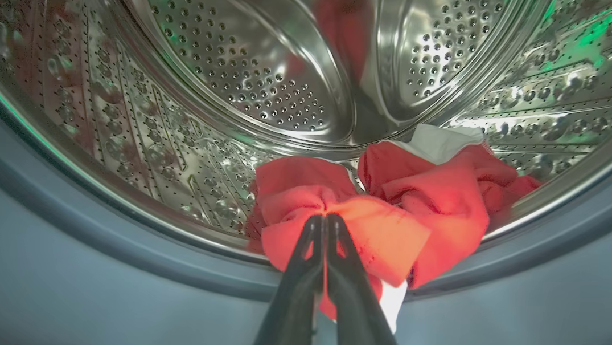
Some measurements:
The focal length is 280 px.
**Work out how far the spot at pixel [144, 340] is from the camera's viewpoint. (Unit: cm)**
13.5 cm

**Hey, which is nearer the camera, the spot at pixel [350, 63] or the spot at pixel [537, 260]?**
the spot at pixel [537, 260]

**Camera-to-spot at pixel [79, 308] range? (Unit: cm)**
12.1 cm

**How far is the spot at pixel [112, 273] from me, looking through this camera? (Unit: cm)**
14.3 cm

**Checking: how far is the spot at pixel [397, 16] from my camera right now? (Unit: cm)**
31.4 cm

